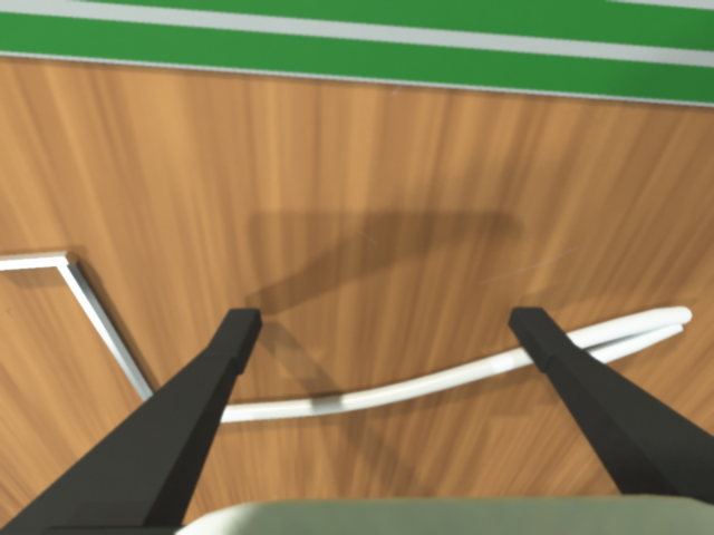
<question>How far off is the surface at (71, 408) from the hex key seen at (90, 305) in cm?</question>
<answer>6.1 centimetres</answer>
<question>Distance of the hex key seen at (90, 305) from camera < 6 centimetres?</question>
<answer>no</answer>
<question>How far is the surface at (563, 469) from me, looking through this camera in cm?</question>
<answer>Depth: 14.3 centimetres.</answer>
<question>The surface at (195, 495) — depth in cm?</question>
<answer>Somewhere near 15.2 centimetres.</answer>
